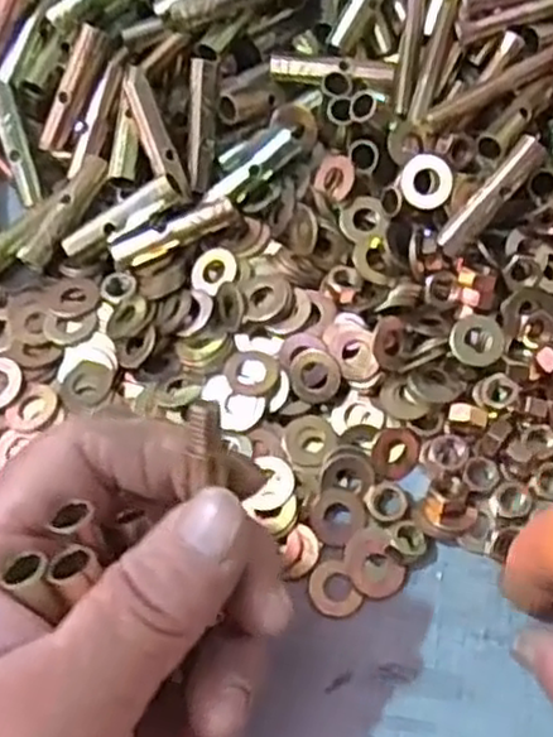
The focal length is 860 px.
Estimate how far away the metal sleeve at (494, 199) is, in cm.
26.5
